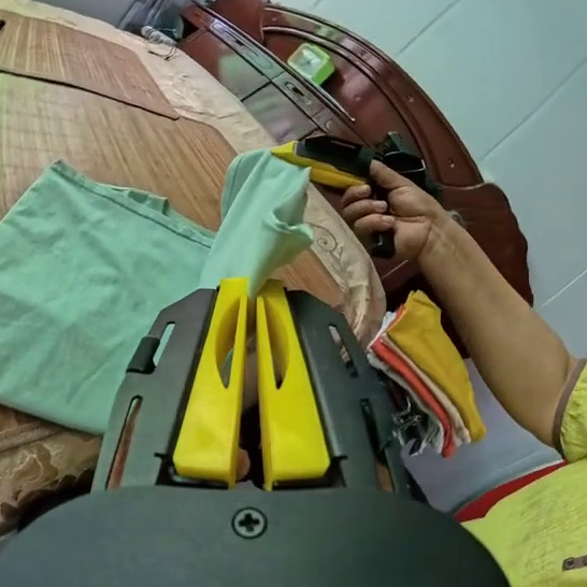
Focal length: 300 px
Measured from the camera, is the spot at (112, 81) farther than the spot at (249, 52)? (yes/no) Answer: No.
Measured from the camera, is the spot at (205, 180) farther than the spot at (483, 91)? (yes/no) Answer: No.
Could you estimate how far the spot at (47, 66) is from the camera? Roughly is fine. Reply in plain English. Answer: 0.9 meters.
How far away from the viewer does the spot at (194, 139) sit? Roughly is fine. Reply in plain English. Answer: I'd say 1.5 meters.
Please give distance of the spot at (194, 139) from the spot at (47, 66). Roughly is fine. Reply in plain English. Answer: ~0.9 meters
The spot at (112, 81) to the spot at (483, 91), how far? Roughly is fine. Reply in plain English. Answer: 2.5 meters or so.
